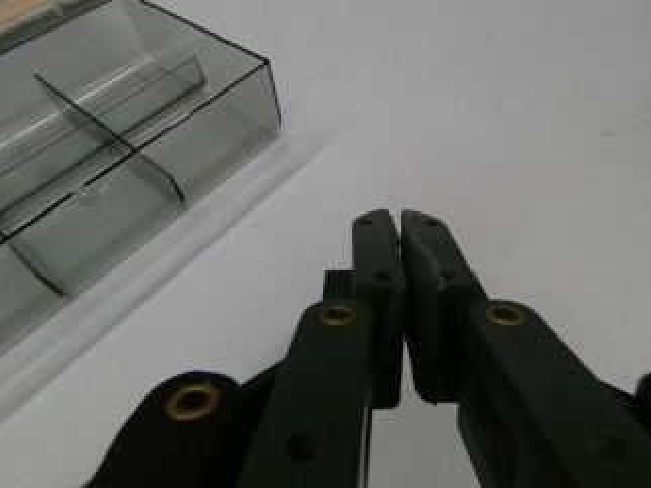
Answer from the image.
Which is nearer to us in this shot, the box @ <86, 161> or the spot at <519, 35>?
the box @ <86, 161>
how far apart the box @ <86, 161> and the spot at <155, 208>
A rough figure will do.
~6 cm
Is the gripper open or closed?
The gripper is closed or very nearly closed.
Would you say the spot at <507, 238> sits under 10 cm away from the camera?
nope
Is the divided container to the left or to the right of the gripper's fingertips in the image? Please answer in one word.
Left
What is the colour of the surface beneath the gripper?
The surface is white or light grey.
